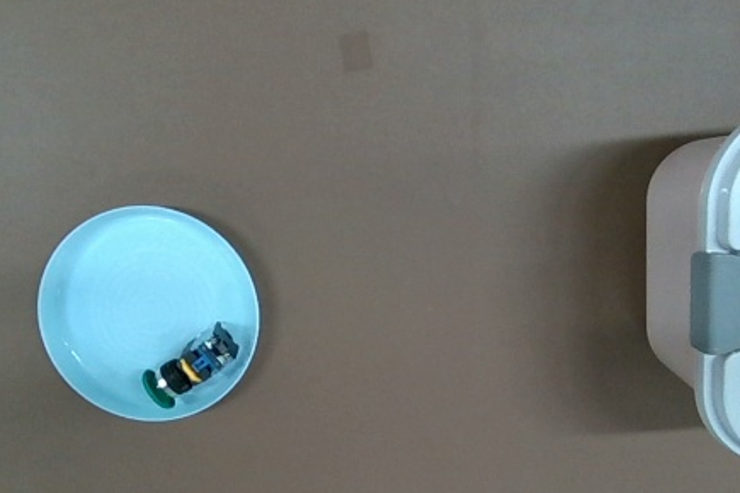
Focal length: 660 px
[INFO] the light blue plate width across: 184 mm.
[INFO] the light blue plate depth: 558 mm.
